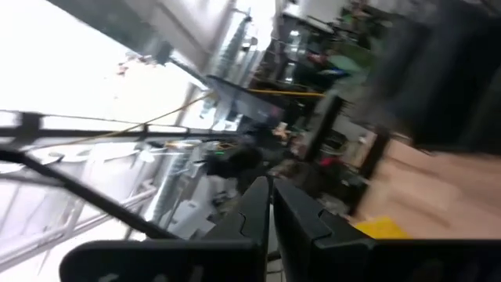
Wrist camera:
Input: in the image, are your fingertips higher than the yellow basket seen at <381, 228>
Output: Yes
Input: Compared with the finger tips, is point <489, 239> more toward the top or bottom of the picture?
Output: Bottom
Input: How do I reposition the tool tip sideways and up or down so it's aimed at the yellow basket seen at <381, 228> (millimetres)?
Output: Right by 203 mm and down by 217 mm
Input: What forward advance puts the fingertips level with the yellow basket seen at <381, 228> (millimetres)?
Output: 236 mm
